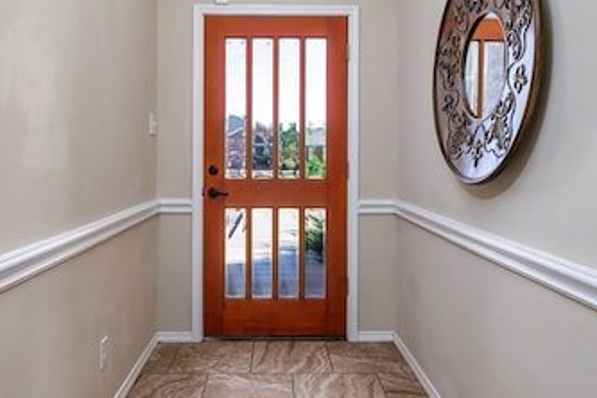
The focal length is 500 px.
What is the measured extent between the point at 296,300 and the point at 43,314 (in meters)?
1.85

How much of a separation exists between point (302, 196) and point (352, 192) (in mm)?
310

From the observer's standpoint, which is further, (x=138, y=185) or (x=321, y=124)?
(x=321, y=124)

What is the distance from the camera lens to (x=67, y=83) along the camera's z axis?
1.66 meters

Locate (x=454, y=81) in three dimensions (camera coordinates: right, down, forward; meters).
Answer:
(0.62, -0.47, 2.00)

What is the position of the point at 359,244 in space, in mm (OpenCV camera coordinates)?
(370, 272, 3177)

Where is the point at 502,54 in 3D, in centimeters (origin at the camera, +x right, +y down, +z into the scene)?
(65, -46, 160)

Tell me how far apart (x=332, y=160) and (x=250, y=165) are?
1.68 ft

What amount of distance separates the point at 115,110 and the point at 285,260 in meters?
1.45

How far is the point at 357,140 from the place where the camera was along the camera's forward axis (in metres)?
3.11

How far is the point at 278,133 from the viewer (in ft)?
10.1

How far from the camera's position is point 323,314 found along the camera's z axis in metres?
3.22

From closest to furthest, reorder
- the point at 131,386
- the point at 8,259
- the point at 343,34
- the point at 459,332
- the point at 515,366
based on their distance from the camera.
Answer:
the point at 8,259
the point at 515,366
the point at 459,332
the point at 131,386
the point at 343,34

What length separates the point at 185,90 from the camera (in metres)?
3.02

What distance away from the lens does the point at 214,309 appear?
10.4 ft

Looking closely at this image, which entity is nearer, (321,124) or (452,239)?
(452,239)

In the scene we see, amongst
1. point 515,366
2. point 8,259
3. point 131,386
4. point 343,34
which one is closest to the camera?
point 8,259

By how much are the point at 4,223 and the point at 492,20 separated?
1617 mm

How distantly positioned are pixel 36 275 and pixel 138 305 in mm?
1284

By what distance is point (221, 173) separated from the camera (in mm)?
3099

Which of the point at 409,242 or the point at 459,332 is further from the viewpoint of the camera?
the point at 409,242

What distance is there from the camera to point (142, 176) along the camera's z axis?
272 cm

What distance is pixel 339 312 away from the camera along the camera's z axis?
321 cm
